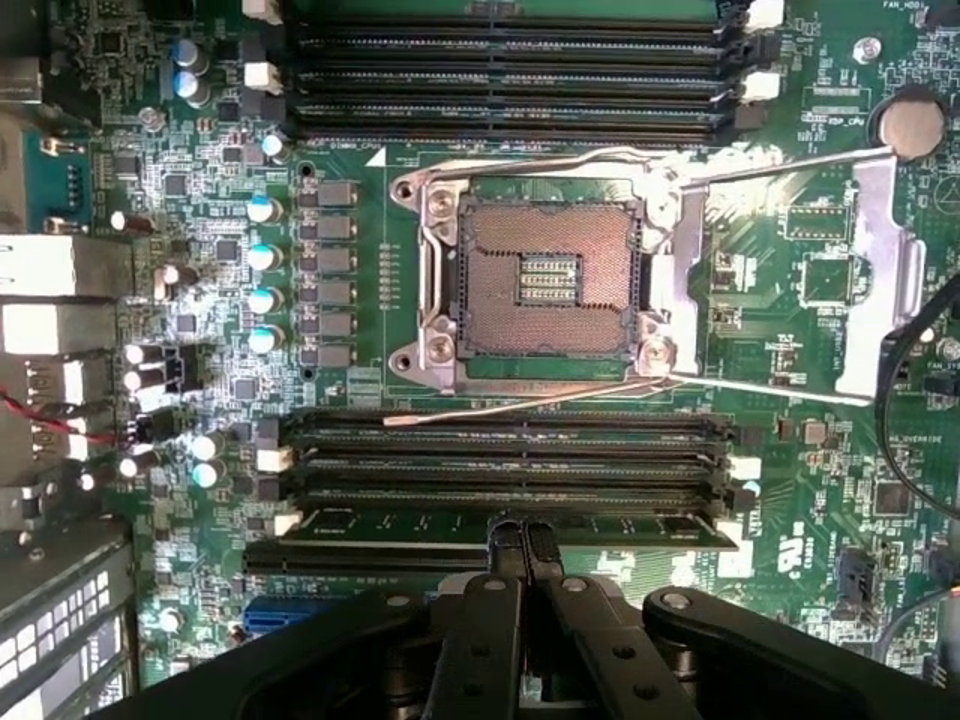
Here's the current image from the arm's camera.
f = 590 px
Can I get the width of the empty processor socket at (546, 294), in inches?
2.3 in

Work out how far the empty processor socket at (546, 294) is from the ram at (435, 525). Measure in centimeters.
8.4 cm

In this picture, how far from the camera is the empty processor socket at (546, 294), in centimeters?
19.4 cm

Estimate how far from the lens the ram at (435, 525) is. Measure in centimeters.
19.5 cm

